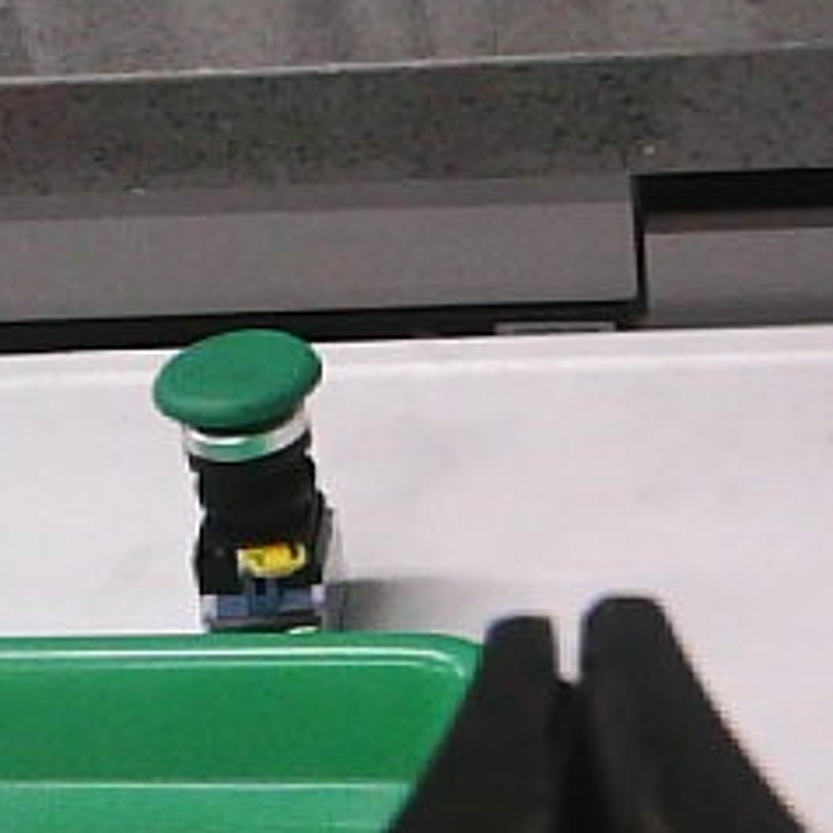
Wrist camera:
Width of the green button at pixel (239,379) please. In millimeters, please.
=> I'd say 36 millimeters.
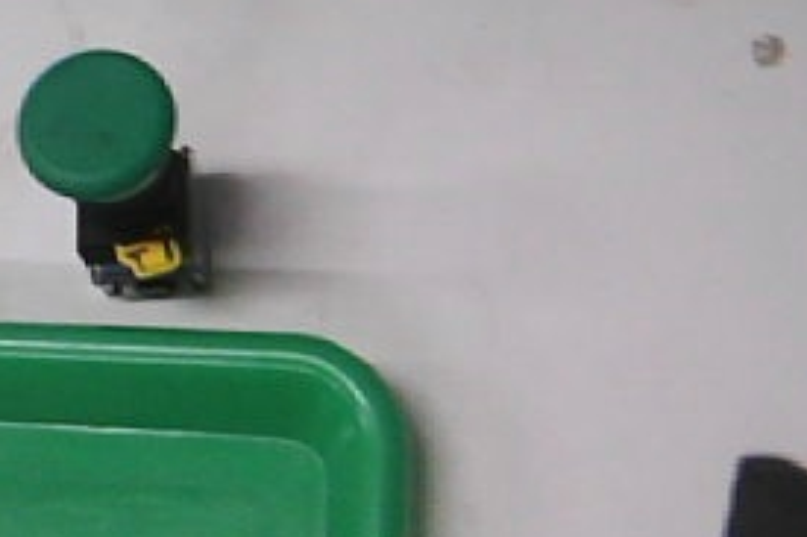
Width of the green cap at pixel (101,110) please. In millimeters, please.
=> I'd say 37 millimeters.
